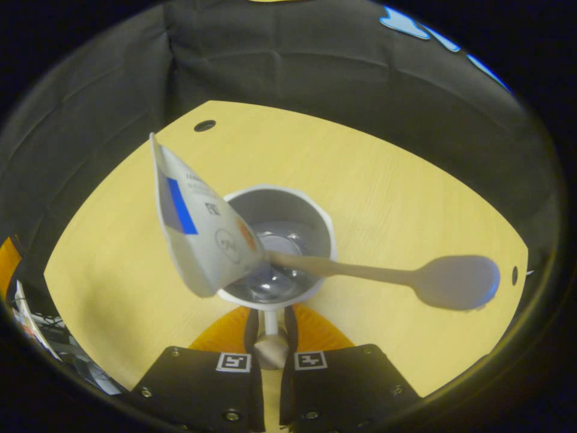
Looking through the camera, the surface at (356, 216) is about 25.6 cm away.
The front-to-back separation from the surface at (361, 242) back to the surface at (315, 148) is 10.1 cm.
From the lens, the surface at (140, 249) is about 22.2 cm away.
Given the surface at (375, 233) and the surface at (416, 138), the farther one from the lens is the surface at (416, 138).
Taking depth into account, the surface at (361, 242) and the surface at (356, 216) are 4.2 cm apart.
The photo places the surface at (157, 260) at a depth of 21.4 cm.
